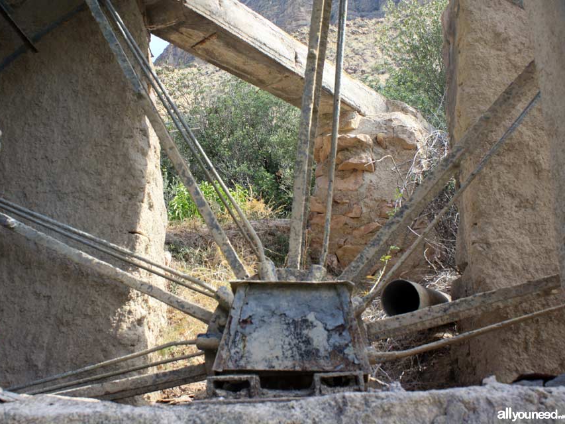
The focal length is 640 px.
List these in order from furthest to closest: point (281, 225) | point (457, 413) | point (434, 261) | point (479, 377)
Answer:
1. point (281, 225)
2. point (434, 261)
3. point (479, 377)
4. point (457, 413)

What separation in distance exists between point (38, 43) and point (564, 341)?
133 inches

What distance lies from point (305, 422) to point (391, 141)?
231 inches

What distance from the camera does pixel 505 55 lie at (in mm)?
3832

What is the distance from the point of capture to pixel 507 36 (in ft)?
12.7

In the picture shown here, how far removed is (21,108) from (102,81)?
0.49m

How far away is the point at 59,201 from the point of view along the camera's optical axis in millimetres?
3646

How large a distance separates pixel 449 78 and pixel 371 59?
14.9m

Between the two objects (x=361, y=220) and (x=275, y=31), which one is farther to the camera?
(x=361, y=220)

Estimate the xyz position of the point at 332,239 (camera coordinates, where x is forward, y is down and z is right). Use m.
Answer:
(7.22, 0.31, 0.56)

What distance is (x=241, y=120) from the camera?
1122cm

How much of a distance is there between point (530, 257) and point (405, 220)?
68 cm

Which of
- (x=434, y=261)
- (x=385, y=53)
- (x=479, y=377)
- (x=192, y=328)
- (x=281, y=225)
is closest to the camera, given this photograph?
(x=479, y=377)

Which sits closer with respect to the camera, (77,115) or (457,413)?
(457,413)

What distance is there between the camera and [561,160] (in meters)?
2.18

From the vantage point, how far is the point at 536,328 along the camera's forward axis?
3.25 m

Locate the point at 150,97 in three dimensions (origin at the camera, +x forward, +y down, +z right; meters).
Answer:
(4.18, -0.75, -0.86)

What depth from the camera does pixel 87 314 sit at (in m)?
3.47

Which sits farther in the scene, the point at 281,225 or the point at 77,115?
the point at 281,225

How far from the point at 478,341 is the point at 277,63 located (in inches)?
104

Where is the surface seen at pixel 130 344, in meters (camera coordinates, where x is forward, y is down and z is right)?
(3.49, 0.72, -0.83)

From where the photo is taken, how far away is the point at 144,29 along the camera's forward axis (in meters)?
4.09

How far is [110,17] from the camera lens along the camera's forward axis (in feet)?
12.6
